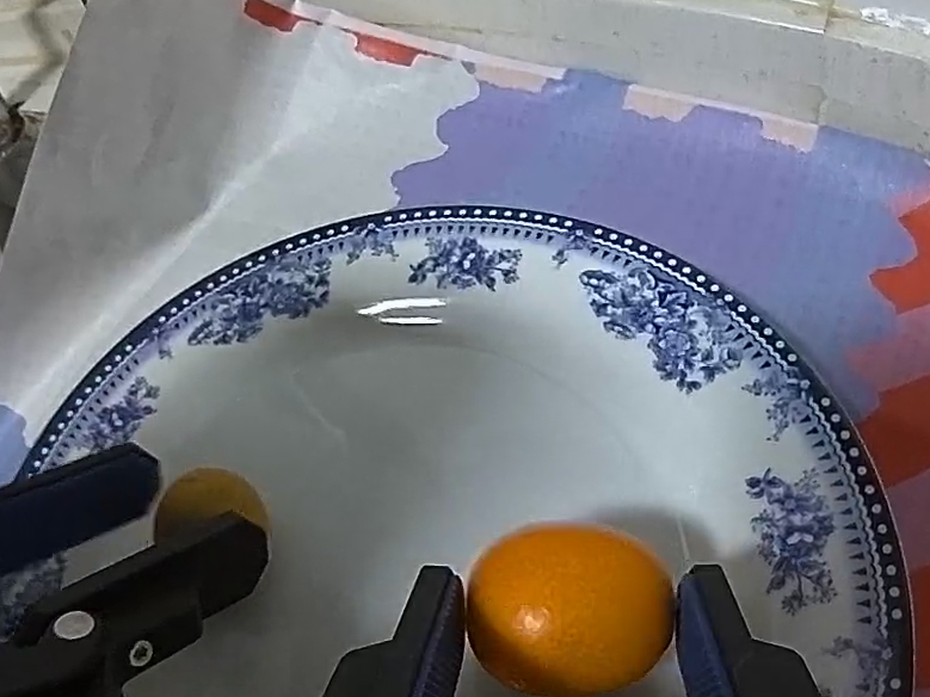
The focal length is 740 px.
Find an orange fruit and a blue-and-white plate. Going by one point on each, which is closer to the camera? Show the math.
Orange fruit: pixel (568, 609), depth ≈ 11.2 cm
Blue-and-white plate: pixel (423, 382), depth ≈ 17.5 cm
Compare the depths: 11.2 < 17.5
Answer: orange fruit
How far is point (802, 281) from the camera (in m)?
0.18
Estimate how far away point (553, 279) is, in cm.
18.1
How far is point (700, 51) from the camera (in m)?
0.21
